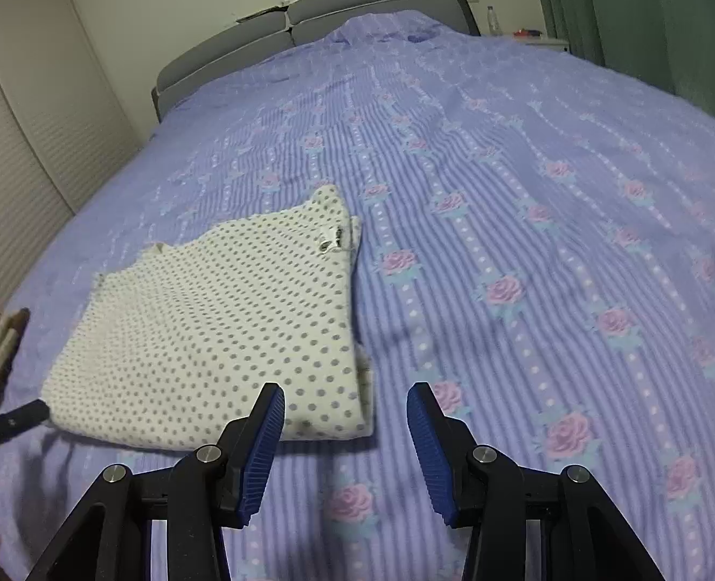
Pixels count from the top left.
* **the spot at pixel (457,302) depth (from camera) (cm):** 17.4
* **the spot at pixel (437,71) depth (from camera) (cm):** 46.5
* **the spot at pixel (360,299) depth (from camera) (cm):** 19.3
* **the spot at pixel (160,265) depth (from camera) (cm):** 27.7
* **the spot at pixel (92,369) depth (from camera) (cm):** 19.7
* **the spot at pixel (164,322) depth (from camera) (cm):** 20.9
